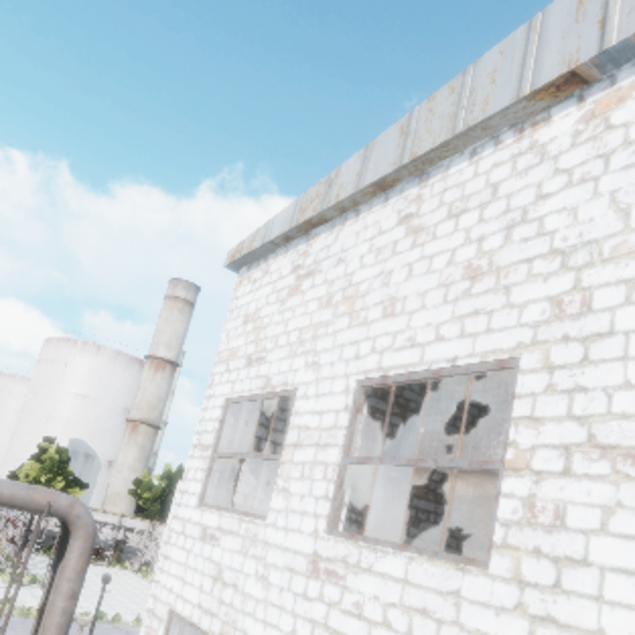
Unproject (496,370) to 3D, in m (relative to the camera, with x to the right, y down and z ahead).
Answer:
(1.90, 0.59, 6.92)

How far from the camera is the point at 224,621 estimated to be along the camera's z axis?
961cm

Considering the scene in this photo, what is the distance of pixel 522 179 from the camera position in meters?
7.62

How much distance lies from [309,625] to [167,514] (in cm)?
5448

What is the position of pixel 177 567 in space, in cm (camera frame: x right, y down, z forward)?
(-261, 468, 1177)

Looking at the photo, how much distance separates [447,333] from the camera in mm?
7712

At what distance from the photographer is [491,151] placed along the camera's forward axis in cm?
832

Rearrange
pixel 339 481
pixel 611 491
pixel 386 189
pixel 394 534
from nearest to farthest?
pixel 611 491
pixel 339 481
pixel 386 189
pixel 394 534

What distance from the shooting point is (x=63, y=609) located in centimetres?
1408

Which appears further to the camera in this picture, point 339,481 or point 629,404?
point 339,481

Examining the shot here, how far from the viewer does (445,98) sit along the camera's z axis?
9.16m

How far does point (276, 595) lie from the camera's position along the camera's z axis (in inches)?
342

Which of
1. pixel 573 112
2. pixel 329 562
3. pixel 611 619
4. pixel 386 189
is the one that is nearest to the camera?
pixel 611 619

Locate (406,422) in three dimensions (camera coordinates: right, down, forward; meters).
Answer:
(2.23, 2.69, 16.08)

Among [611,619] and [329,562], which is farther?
[329,562]

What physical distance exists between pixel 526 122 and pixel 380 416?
9141 mm

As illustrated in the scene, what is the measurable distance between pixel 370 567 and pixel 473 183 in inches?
192

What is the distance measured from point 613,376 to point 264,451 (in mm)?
9403

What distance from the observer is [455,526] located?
1638cm

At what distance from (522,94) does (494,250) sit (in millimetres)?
1832

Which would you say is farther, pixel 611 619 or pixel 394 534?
pixel 394 534

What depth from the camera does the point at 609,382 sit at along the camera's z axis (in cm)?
562

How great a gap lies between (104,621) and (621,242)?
29.5 meters
